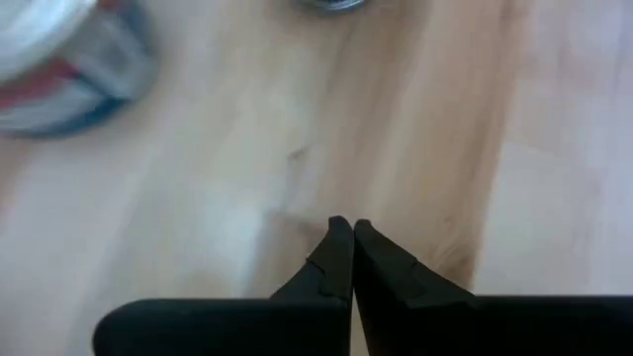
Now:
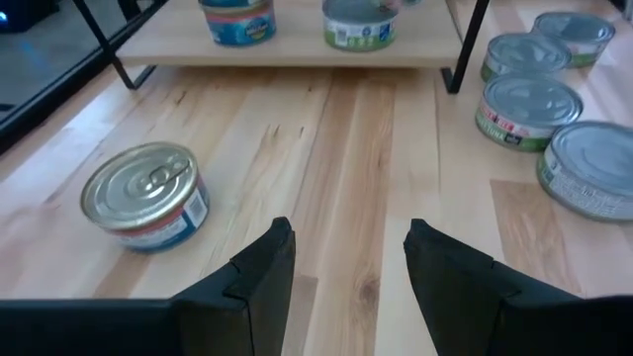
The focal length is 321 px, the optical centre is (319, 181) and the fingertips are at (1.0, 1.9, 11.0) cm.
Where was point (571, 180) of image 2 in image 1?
out of view
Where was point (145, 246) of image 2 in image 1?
[14, 131]
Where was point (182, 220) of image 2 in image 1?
[78, 90]
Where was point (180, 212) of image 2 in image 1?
[63, 74]
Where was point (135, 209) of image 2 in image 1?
out of view
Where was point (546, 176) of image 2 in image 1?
out of view
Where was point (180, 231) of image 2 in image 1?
[85, 110]
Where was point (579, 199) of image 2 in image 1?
out of view
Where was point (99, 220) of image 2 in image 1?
out of view
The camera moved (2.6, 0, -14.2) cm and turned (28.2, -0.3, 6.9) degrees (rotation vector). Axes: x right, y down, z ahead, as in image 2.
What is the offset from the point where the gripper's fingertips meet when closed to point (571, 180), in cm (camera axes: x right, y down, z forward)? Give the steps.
Same point in image 1: out of view, so can't triangulate
Estimated depth ≈ 24.8 cm
Right of the camera ≈ 19.7 cm
Down from the camera ≈ -0.1 cm
From the fingertips = (right, down, depth) - fingertips = (19.7, -0.1, 24.8) - (1.0, 1.9, 11.0) = (18.7, -2.0, 13.8) cm
Would closing now pinch that exact spot? no
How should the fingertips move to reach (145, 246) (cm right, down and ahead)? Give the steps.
Same point in image 1: (14, 131)
Lens distortion: small
Without the rotation = (14, 131) rotated by (-28.2, 0.3, -6.9) degrees = (0, 334)
Disparity in x = 0 - 145 = -145 px
Pixels from centre = 0 - 319 = -319 px
Depth = (focal length · move right - pixels from centre · move ahead) / disparity = (321 · 2.6 - (-319) · (-14.2)) / (-145) = (834.6 - 4529.8) / (-145) = -3695.2 / (-145) = 25.5 cm
Right of the camera ≈ -13.9 cm
Down from the camera ≈ 5.3 cm
From the fingertips = (right, down, depth) - fingertips = (-13.9, 5.3, 25.5) - (1.0, 1.9, 11.0) = (-14.9, 3.4, 14.5) cm
Would closing now pinch that exact spot? no
